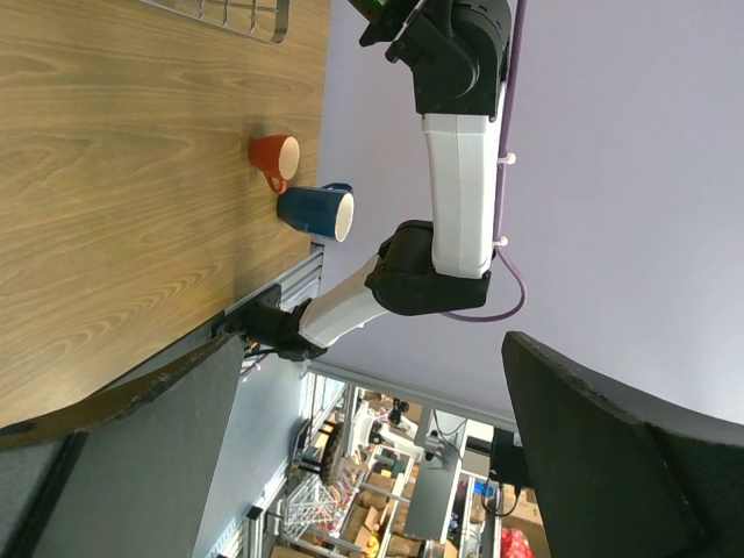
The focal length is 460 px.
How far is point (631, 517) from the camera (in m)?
0.075
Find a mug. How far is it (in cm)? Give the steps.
Location: (321, 212)
Edges: (278, 200), (352, 214)
Apparent size = √((352 - 278)² + (214 - 200)²) = 75 px
Physical size ≈ 12.7 cm
Distance = focal length × physical size / apparent size = 460 × 12.7 / 75 = 77.9 cm
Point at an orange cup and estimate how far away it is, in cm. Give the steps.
Location: (274, 154)
Edges: (274, 135), (274, 191)
Apparent size = 191 - 135 = 56 px
Physical size ≈ 8.2 cm
Distance = focal length × physical size / apparent size = 460 × 8.2 / 56 = 67.4 cm
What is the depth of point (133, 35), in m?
0.416
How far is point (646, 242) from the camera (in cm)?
81.7
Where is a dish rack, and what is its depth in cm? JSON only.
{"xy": [259, 20], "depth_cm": 60.4}
